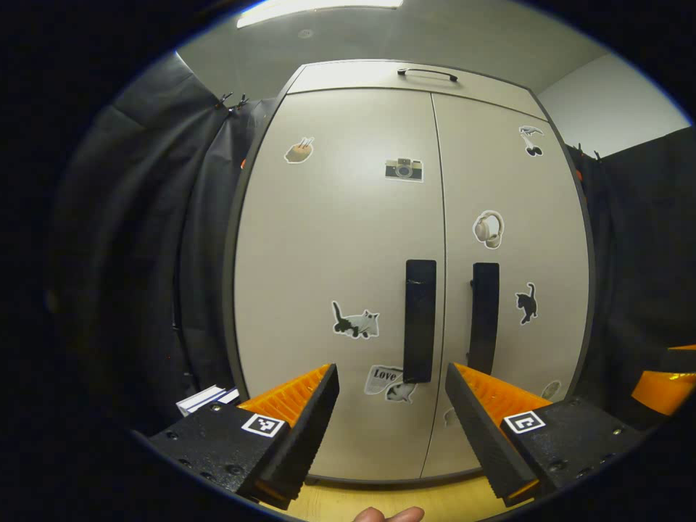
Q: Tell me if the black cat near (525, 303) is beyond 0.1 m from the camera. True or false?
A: True.
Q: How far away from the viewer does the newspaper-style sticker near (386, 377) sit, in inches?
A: 9.3 in.
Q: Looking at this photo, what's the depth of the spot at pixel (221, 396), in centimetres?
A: 42.0 cm.
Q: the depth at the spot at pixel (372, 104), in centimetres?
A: 28.5 cm.
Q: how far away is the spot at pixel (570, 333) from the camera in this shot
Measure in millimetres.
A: 212 mm.
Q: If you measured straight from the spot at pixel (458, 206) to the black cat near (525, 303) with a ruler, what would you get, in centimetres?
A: 17.0 cm.
